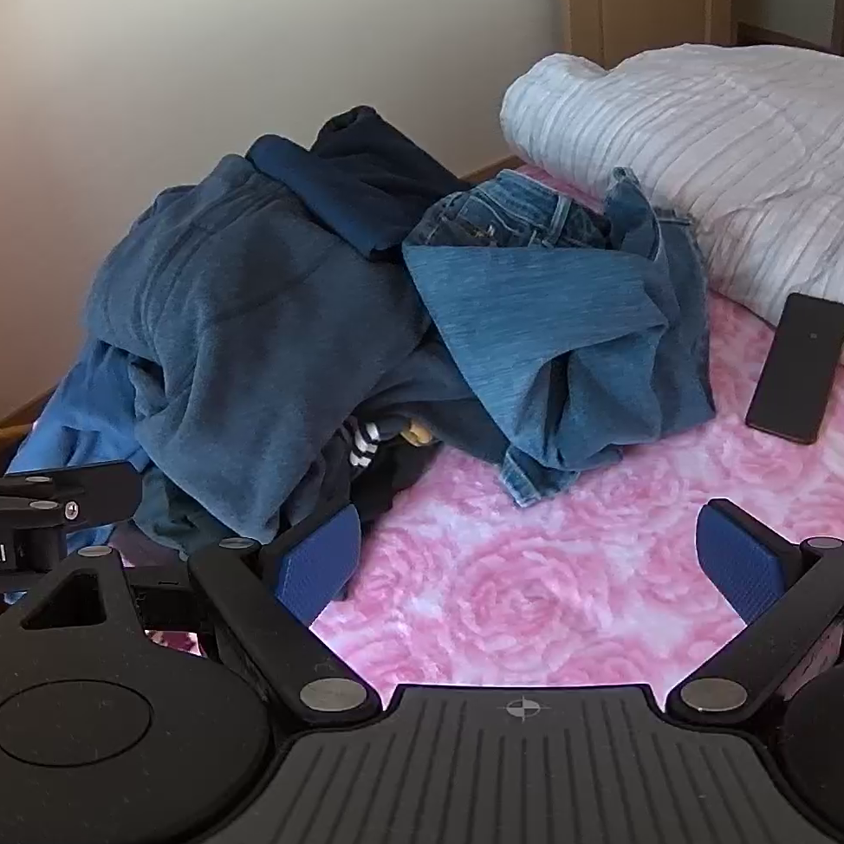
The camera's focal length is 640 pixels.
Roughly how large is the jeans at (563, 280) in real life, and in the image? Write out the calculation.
True span: about 21.8 cm
Opposite edges: (515, 172), (637, 443)
Span in the image = sqrt((637 - 515)^2 + (443 - 172)^2) = 297 px
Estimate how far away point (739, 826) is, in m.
0.04
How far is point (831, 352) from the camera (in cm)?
41.3
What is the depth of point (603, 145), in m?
0.54
